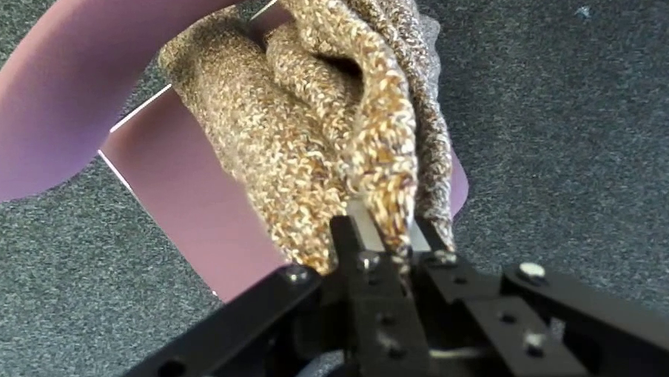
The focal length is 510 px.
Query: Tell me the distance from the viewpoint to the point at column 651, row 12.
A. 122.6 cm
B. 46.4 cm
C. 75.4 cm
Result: A
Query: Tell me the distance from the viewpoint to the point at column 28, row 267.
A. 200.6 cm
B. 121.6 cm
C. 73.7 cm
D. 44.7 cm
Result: B
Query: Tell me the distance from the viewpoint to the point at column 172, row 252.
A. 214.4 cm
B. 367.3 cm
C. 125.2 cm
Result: C
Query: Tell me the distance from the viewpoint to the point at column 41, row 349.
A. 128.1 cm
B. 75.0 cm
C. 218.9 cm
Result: A
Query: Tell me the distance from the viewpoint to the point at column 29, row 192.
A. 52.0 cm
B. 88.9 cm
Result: A
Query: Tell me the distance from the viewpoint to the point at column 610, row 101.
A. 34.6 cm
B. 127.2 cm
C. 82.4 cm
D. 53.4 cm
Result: B
